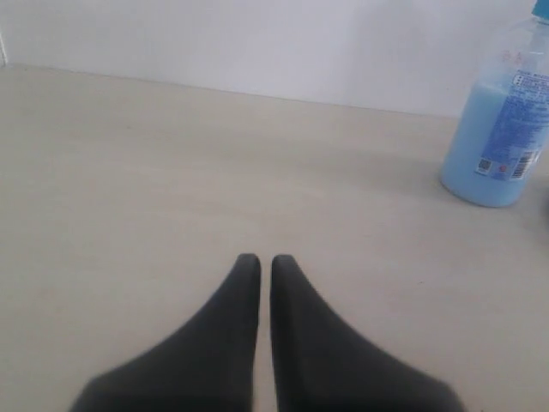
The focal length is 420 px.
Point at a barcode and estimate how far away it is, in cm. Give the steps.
Location: (528, 158)
Opposite edges: (514, 178), (532, 152)
Size in pixels = sqrt((532 - 514)**2 + (178 - 152)**2) = 32 px
Physical size ~ 3.3 cm
Distance from the camera = focal length * physical size / size in pixels = 420 * 3.3 / 32 = 43.3 cm
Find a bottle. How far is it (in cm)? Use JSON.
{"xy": [500, 137], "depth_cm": 43.8}
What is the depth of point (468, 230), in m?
0.446
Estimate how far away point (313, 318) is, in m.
0.081
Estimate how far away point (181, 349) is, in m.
0.068
